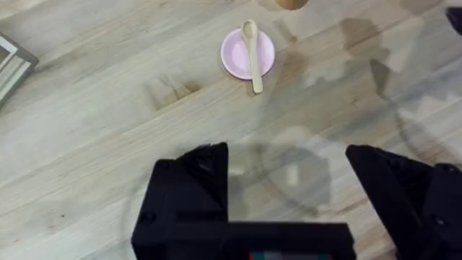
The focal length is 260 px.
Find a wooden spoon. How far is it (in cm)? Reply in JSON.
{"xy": [249, 28], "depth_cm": 38.7}
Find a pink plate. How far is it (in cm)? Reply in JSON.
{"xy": [234, 54], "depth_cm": 39.3}
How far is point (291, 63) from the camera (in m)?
0.398
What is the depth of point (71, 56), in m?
0.391
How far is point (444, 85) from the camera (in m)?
0.400
